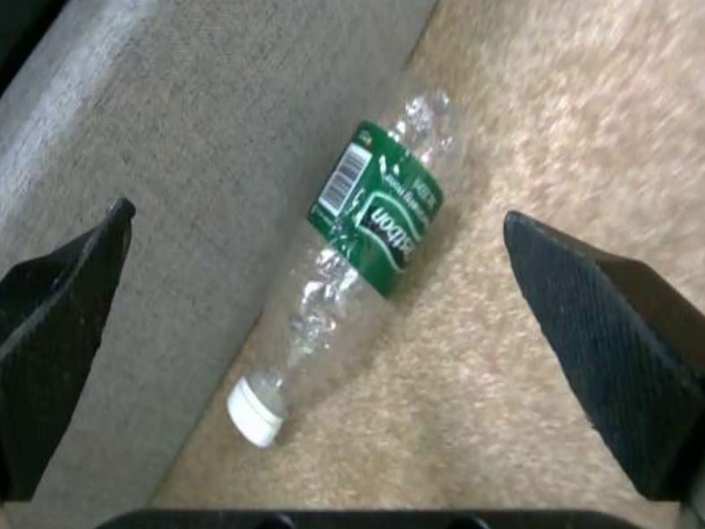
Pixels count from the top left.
Q: How far away does the bottle sit from the point where this was shot? Round it.
A: 0.23 m
Q: How broad is the bottle? Round it.
A: 0.06 m
